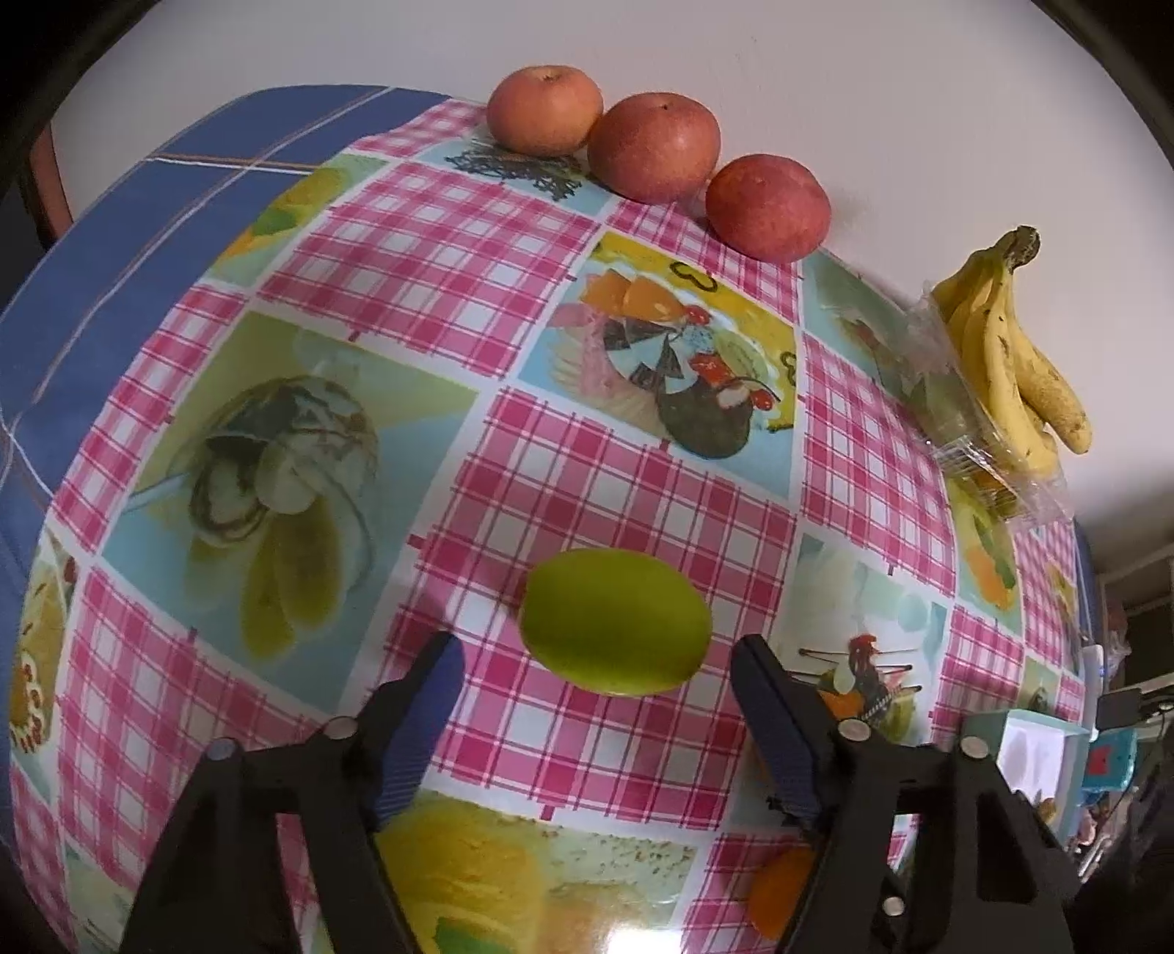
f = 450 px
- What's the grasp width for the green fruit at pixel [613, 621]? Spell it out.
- five centimetres
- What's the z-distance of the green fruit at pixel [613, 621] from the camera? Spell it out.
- ten centimetres
